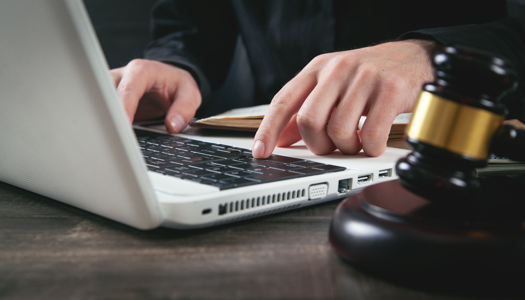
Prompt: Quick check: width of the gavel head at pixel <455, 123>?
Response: Around 46 mm.

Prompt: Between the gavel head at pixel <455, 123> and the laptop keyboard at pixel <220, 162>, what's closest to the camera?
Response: The gavel head.

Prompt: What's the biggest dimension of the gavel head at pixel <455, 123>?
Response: Around 87 mm.

